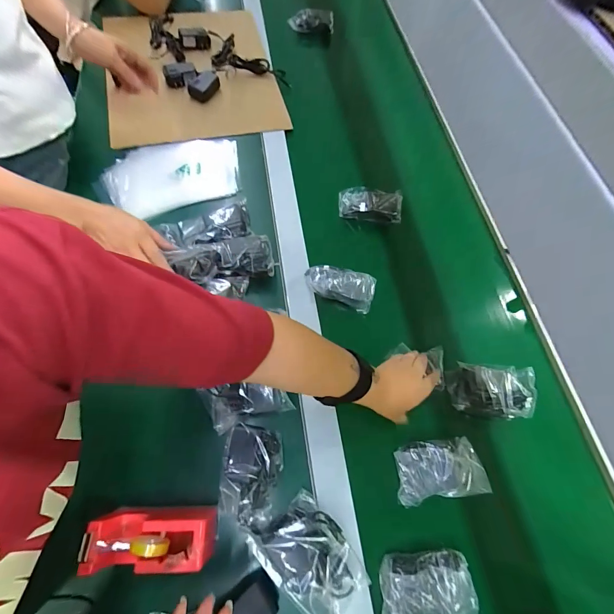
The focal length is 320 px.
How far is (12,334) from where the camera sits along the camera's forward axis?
0.512 ft

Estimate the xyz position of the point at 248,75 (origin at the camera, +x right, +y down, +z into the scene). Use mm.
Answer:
(-146, -581, 805)

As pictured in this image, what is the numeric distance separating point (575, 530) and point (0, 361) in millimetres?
868

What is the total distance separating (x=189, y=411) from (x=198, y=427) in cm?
3.0

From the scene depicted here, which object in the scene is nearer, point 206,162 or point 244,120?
point 206,162

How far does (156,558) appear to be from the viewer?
346 mm

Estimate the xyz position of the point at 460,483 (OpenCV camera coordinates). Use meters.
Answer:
(0.216, 0.247, 0.450)

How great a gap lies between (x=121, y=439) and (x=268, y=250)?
37.5cm

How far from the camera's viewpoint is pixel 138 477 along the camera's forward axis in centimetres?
47.9

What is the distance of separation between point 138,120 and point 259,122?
333 mm

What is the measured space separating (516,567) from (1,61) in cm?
113.4

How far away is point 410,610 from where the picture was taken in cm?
38.6

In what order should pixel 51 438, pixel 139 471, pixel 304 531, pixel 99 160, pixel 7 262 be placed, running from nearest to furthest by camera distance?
pixel 7 262
pixel 51 438
pixel 304 531
pixel 139 471
pixel 99 160

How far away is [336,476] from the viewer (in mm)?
460

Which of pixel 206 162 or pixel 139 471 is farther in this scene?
pixel 206 162

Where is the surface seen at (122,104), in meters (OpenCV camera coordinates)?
(-0.472, -0.517, 0.821)

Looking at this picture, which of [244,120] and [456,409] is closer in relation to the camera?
[456,409]

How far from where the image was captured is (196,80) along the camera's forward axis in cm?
74.4

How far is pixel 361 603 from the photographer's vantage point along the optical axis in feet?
1.397

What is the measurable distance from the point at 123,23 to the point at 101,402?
105.9cm

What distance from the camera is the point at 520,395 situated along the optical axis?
508 mm

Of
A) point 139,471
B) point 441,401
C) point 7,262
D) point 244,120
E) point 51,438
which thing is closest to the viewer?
point 7,262

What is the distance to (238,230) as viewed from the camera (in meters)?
0.586
